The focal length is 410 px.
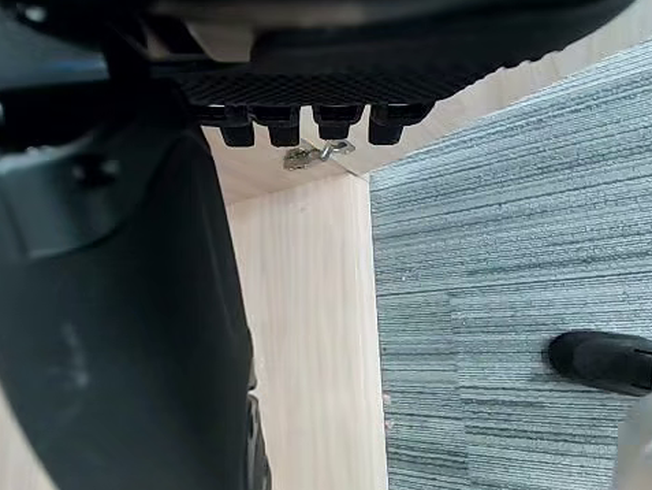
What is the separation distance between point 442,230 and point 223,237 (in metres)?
0.61

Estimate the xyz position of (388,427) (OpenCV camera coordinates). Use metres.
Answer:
(0.096, 0.281, 0.647)

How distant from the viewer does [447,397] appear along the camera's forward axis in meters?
0.61

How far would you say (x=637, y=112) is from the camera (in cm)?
54.0

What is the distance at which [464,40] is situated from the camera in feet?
0.21

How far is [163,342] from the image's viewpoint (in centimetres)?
6.1

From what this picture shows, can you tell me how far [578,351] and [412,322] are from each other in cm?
22.2

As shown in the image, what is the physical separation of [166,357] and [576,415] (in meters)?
0.61

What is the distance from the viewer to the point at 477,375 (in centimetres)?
59.4

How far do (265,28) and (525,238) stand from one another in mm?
602

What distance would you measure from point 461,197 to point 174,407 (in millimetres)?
627

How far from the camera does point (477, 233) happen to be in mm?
620

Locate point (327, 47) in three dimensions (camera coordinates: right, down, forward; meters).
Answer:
(0.000, -0.030, 0.062)

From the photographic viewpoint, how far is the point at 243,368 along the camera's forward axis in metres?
0.08

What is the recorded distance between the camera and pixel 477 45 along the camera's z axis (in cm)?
6.5

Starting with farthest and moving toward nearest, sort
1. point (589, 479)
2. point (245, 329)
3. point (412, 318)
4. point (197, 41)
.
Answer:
point (412, 318)
point (589, 479)
point (245, 329)
point (197, 41)

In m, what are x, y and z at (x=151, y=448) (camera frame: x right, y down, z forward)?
(-0.027, 0.031, 0.064)

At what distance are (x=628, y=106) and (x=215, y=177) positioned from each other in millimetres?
657

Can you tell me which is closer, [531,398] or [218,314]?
[218,314]

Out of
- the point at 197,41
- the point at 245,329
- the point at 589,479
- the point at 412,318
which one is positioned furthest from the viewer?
the point at 412,318

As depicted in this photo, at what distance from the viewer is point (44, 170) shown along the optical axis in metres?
0.04

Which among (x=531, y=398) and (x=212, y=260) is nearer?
(x=212, y=260)

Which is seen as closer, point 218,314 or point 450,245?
point 218,314
